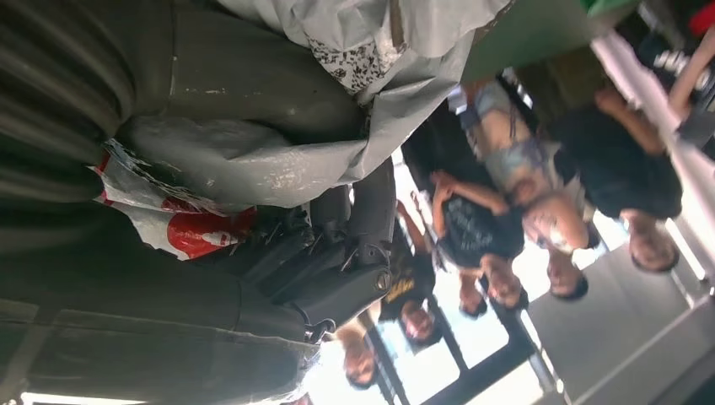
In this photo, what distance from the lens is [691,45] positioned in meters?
0.929
